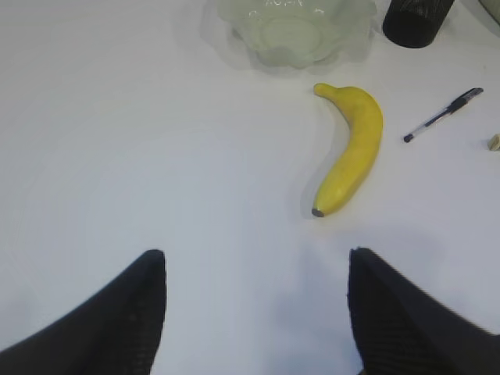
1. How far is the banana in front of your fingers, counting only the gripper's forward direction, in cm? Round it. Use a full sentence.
The forward distance from the fingertips along the gripper's pointing direction to the banana is 36 cm.
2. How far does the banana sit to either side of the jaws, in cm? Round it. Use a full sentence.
The left-right offset of the banana with respect to the end effector is 12 cm right.
